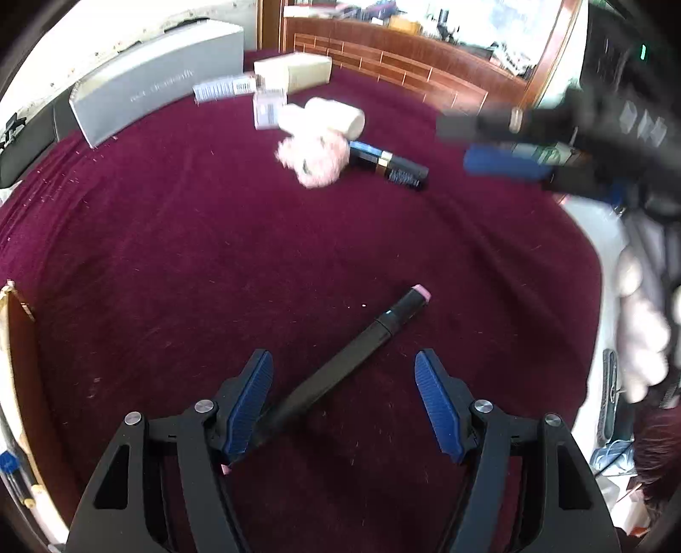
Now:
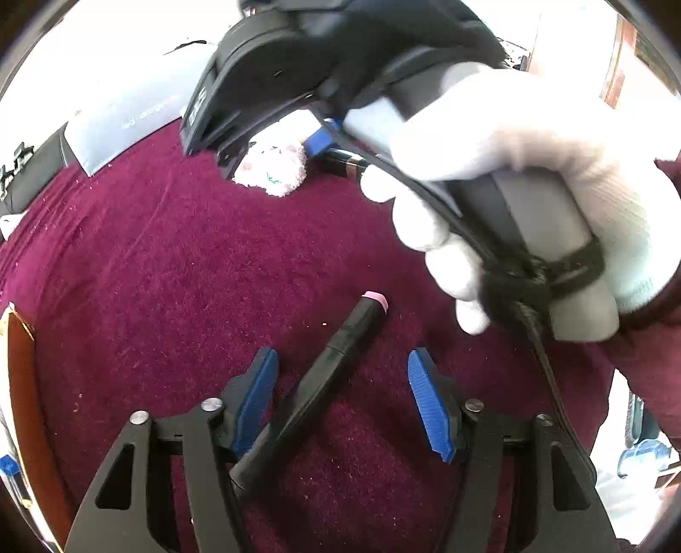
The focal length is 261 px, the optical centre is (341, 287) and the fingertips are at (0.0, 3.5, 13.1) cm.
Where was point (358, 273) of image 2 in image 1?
[399, 263]
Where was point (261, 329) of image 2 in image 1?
[306, 308]
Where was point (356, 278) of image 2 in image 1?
[399, 268]
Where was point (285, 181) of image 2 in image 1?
[320, 172]
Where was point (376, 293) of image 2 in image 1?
[417, 284]
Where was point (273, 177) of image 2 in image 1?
[308, 168]
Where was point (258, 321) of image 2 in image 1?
[302, 301]
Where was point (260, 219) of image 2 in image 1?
[296, 206]
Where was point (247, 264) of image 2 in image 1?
[286, 248]
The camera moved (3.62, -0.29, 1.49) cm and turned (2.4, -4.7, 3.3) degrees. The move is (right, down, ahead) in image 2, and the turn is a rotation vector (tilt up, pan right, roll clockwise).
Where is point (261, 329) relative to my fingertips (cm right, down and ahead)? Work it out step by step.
Same point in image 1: (306, 308)
Lens distortion: small
Corrected for the turn = (306, 308) rotated by (-2.4, 4.7, -3.3) degrees = (329, 320)
Disparity in x = 329 - 261 = 68 px
Pixels from centre = 329 - 341 = -12 px
Depth = (focal length * move right - pixels from centre * move ahead) / disparity = (261 * 3.62 - (-12) * 1.49) / 68 = (944.82 - (-17.88)) / 68 = 962.7 / 68 = 14.2 cm
Right of the camera = (x - centre x) * depth / focal length = (261 - 341) * 14.2 / 261 = -4.4 cm
Down from the camera = (y - centre y) * depth / focal length = (329 - 287) * 14.2 / 261 = 2.3 cm
Offset = (right, down, depth) - fingertips = (-4.4, 2.3, 14.2) - (0.0, 3.5, 13.1) = (-4.4, -1.2, 1.1) cm
Between the fingers? maybe
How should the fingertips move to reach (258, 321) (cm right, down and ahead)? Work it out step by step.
Same point in image 1: (302, 301)
Lens distortion: small
Corrected for the turn = (302, 301) rotated by (-2.4, 4.7, -3.3) degrees = (325, 313)
Disparity in x = 325 - 258 = 67 px
Pixels from centre = 325 - 341 = -16 px
Depth = (focal length * move right - pixels from centre * move ahead) / disparity = (261 * 3.62 - (-16) * 1.49) / 67 = (944.82 - (-23.84)) / 67 = 968.66 / 67 = 14.5 cm
Right of the camera ~ -4.8 cm
Down from the camera ~ 2.0 cm
Offset = (right, down, depth) - fingertips = (-4.8, 2.0, 14.5) - (0.0, 3.5, 13.1) = (-4.8, -1.5, 1.4) cm
Between the fingers? no
